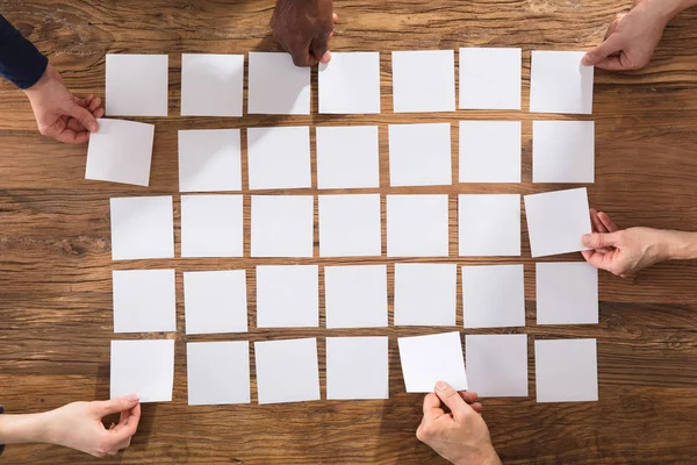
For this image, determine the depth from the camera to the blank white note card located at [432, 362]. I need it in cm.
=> 116 cm
